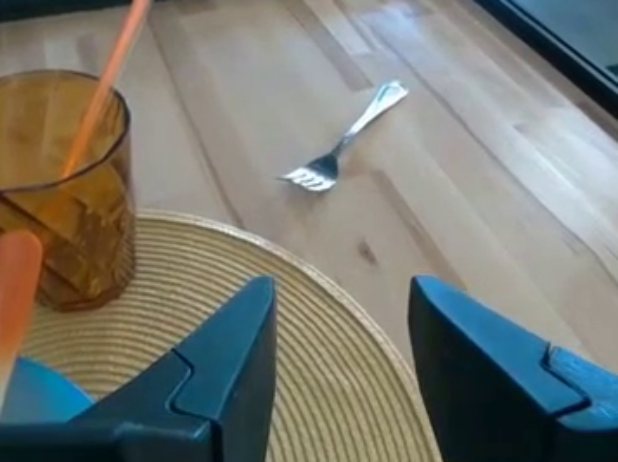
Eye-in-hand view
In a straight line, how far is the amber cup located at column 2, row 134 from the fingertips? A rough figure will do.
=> 25 centimetres
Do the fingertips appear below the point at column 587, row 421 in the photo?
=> no
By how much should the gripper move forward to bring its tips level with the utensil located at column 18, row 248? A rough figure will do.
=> 11 centimetres
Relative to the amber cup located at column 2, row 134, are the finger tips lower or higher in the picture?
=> lower
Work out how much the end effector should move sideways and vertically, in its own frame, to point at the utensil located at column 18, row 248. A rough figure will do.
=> 12 centimetres left, 4 centimetres down
